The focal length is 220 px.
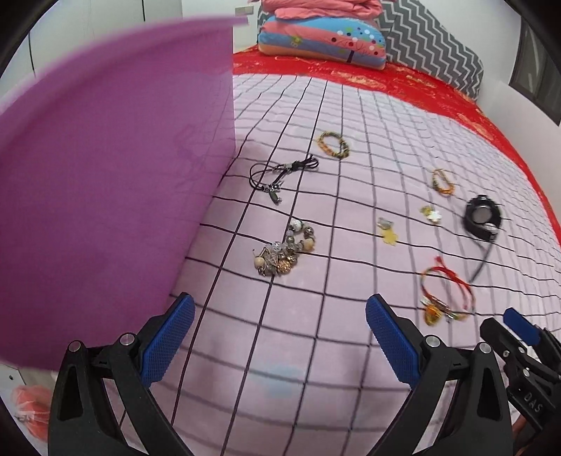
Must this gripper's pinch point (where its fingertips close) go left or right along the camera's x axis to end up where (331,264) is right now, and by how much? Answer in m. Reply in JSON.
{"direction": "right", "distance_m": 0.047}

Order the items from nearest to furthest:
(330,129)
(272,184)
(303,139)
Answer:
(272,184) < (303,139) < (330,129)

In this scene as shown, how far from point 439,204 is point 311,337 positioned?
0.257 meters

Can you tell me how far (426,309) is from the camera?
0.526ft

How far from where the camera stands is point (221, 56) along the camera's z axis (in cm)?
14.0

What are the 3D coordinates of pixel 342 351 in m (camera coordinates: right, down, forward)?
(0.050, 0.095, 0.151)

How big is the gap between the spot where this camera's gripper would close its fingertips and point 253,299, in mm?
52

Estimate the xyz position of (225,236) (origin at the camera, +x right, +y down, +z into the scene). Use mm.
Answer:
(-54, 2, 204)

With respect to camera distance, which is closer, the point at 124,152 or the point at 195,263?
the point at 124,152

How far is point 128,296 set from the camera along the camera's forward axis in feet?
0.351

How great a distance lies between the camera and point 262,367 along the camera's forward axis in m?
0.143

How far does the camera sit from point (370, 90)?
0.520m

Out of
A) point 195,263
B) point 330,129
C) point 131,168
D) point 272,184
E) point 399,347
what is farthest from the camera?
point 330,129

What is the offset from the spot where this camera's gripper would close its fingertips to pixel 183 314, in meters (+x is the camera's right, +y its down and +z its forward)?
(-0.048, 0.005, -0.038)

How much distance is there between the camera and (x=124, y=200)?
0.092 m

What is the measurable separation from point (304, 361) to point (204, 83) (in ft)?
0.775

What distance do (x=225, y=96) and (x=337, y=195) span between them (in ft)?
0.553

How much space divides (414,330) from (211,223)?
196 millimetres

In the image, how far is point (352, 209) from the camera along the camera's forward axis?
0.765ft

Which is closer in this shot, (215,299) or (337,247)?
(215,299)

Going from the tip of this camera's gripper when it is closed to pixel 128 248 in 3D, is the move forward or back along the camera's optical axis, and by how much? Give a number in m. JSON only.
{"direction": "back", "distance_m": 0.027}

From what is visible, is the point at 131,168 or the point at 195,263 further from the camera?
the point at 195,263

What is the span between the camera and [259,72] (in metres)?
0.574

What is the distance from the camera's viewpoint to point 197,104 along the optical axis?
13.8 centimetres

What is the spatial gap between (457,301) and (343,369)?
15.0 cm

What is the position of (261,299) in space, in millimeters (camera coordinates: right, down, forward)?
(-17, 54, 174)

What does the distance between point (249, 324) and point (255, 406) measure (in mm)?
69
